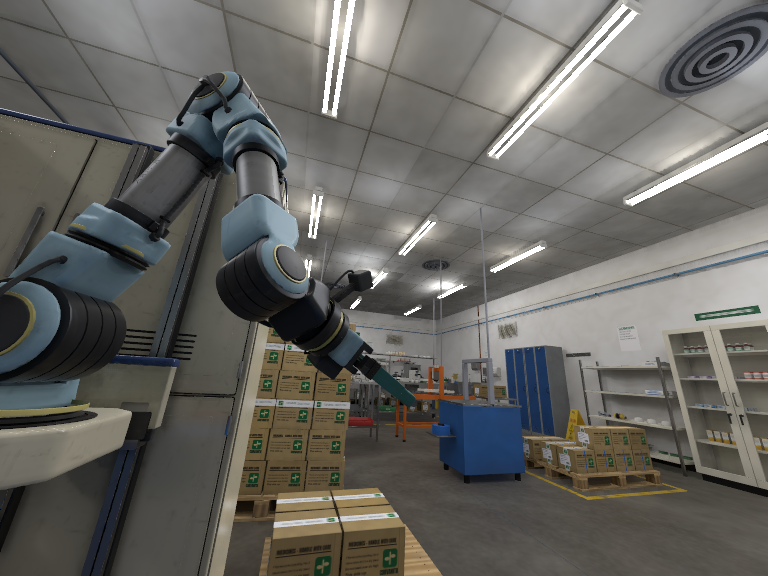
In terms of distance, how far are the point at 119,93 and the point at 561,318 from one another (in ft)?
24.90

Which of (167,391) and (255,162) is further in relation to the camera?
(167,391)

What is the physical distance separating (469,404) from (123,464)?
3.06 meters

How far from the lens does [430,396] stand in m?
4.79

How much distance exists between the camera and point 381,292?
812.8cm

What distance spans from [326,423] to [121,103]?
11.594ft

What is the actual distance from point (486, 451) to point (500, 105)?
3388mm

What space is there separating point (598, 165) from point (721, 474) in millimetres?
3883

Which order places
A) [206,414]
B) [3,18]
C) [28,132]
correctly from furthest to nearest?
[3,18]
[28,132]
[206,414]

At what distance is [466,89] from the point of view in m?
2.32

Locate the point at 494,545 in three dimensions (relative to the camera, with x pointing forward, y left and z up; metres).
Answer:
(1.772, -0.711, -1.656)

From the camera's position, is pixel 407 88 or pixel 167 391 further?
pixel 407 88

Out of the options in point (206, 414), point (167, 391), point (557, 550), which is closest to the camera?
point (167, 391)

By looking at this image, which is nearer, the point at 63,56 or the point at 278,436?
the point at 278,436

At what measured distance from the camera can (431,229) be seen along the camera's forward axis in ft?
14.88

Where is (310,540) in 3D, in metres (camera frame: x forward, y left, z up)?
(1.128, 0.301, -1.034)

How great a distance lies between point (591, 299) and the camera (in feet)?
17.80

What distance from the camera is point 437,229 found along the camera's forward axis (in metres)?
4.52

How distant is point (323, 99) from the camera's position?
8.139 feet

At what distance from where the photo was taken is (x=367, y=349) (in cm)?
33.7

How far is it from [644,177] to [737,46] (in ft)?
4.63

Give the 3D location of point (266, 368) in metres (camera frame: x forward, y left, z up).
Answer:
(2.193, 0.935, -0.641)

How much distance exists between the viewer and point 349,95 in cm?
243.2
